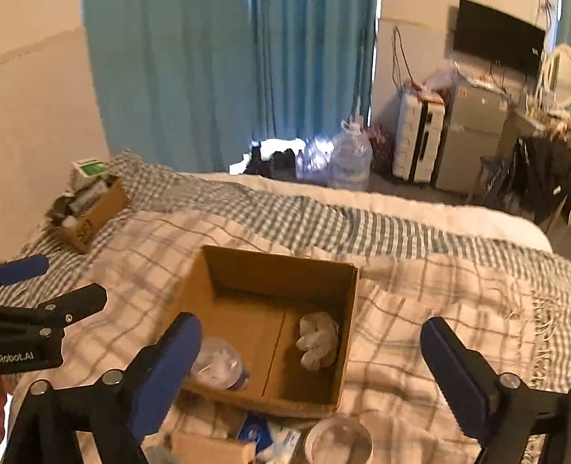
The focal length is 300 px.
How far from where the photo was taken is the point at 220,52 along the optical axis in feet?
5.206

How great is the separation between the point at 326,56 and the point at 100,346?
226.6cm

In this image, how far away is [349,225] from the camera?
60.5 cm

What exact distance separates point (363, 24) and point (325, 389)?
2305 millimetres

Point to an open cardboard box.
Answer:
[346,331]

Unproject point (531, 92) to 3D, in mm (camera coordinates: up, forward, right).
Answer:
(1081, 1459, 1831)

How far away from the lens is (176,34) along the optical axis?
3.753ft

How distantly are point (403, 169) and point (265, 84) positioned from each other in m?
1.283

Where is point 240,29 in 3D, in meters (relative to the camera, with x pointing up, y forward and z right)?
(1.427, 1.726, -0.350)

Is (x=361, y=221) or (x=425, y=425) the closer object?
(x=425, y=425)

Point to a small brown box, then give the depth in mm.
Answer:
(212,458), 260 mm

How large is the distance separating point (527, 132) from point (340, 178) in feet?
4.532

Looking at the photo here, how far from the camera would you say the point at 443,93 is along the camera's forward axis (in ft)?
5.286

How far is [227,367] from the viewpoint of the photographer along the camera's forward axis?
32.9cm

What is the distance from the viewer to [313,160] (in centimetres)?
202.7

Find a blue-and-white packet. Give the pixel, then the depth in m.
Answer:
(260, 434), 0.298 m

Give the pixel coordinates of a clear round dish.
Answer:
(339, 446)

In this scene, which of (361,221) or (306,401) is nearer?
(306,401)

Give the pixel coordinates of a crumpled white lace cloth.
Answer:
(317, 338)

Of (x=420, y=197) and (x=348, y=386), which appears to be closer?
(x=348, y=386)

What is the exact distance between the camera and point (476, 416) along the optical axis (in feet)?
0.198

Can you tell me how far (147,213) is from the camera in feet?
2.028
